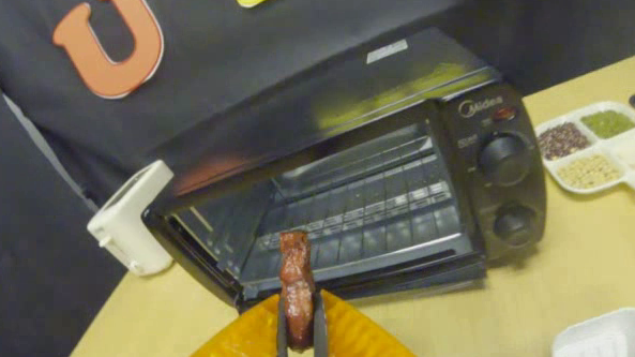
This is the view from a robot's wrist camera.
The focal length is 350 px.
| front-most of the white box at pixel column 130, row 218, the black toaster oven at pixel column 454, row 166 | The black toaster oven. |
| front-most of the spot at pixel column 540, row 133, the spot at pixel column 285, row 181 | The spot at pixel column 540, row 133. |
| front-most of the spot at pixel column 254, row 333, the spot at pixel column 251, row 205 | The spot at pixel column 254, row 333. |
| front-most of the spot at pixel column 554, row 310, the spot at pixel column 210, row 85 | The spot at pixel column 554, row 310. |
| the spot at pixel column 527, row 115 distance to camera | 194 mm. |
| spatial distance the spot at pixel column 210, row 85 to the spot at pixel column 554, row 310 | 708 mm. |
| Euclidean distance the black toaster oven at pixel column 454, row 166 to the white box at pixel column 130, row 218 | 533 mm. |
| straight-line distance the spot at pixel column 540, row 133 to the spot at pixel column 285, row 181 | 391 mm. |
